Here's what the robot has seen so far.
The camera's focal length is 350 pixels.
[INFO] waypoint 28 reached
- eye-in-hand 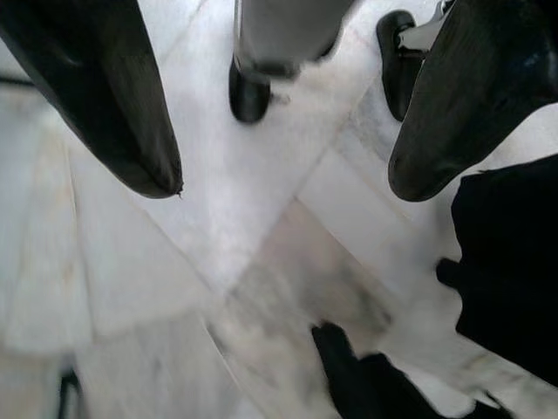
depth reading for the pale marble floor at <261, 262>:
0.64 metres.
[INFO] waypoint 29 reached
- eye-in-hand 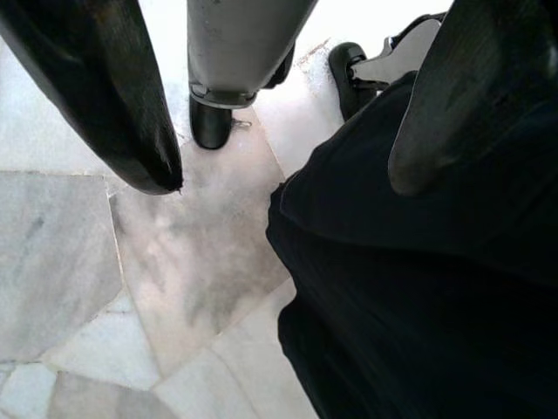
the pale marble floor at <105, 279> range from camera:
0.59 metres.
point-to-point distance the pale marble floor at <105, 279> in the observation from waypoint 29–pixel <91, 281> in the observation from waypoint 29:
0.02 metres.
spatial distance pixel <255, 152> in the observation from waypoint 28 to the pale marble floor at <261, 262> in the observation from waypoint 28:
0.20 metres.
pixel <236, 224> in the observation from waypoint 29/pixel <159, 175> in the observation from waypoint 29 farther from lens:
Pixel <236, 224> in the observation from waypoint 29.
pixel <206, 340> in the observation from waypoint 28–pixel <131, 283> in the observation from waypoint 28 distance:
0.17 metres.
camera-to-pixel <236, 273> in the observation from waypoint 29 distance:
0.63 metres.
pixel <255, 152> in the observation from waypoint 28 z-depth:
0.62 metres.
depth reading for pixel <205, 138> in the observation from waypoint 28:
0.61 metres.
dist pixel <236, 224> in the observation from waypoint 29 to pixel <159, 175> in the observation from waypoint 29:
0.55 metres.
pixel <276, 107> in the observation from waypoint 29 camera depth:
0.63 metres.
